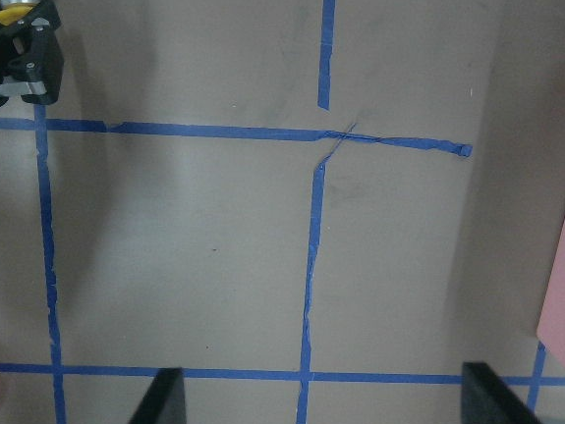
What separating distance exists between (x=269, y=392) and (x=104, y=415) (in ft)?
0.550

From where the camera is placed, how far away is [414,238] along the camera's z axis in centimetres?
42.3

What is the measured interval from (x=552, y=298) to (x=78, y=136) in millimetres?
454

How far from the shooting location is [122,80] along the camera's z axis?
386 mm

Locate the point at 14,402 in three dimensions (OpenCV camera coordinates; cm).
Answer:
(-26.7, 19.0, 45.3)

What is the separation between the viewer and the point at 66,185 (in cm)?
40.5

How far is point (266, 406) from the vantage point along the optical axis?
45.9 centimetres

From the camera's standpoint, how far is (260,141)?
1.312 ft

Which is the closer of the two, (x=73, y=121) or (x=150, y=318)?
(x=73, y=121)

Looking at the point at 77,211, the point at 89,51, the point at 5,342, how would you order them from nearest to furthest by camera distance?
the point at 89,51 → the point at 77,211 → the point at 5,342

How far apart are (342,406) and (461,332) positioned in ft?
0.460

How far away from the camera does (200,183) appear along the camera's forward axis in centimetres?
40.7

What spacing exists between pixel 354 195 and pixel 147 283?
0.682 feet

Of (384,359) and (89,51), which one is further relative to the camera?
(384,359)

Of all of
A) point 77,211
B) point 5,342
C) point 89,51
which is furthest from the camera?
point 5,342

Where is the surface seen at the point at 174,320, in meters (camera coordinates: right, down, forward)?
(-0.103, 0.104, 0.436)

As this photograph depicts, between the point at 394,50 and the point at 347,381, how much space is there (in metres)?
0.315

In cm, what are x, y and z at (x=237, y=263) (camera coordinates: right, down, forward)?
(-4.2, 4.8, 42.5)

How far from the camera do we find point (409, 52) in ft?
1.265

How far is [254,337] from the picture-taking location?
0.442 meters

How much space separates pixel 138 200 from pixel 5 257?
0.136 meters

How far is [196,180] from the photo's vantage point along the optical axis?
1.333ft

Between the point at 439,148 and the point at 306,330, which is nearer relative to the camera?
the point at 439,148
